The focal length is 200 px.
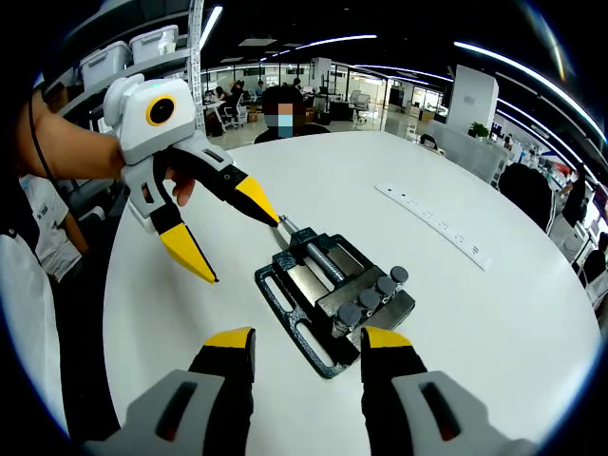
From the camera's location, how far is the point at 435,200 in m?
0.404

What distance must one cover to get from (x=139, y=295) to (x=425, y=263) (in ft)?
1.376

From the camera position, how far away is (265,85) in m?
4.479

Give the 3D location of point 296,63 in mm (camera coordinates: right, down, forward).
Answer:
(-302, -4978, 4240)

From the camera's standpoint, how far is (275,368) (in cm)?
16.0

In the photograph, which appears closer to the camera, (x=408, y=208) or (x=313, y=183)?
(x=408, y=208)

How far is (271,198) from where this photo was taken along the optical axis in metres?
0.376

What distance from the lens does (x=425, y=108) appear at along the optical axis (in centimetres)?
398.6

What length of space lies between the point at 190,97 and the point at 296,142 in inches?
22.44

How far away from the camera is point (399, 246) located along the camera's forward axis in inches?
11.39

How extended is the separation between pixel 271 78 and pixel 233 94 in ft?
6.316

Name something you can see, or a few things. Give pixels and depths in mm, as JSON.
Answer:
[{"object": "power strip", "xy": [432, 220], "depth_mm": 342}, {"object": "vise", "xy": [305, 285], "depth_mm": 207}]

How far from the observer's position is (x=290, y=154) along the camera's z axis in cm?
56.1

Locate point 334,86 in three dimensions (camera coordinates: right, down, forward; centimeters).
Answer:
(75.4, -404.5, 437.5)

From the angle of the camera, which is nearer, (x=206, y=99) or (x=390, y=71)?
(x=206, y=99)

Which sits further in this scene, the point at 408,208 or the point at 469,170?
the point at 469,170

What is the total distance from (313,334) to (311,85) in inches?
218.68

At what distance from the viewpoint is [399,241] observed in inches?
11.71
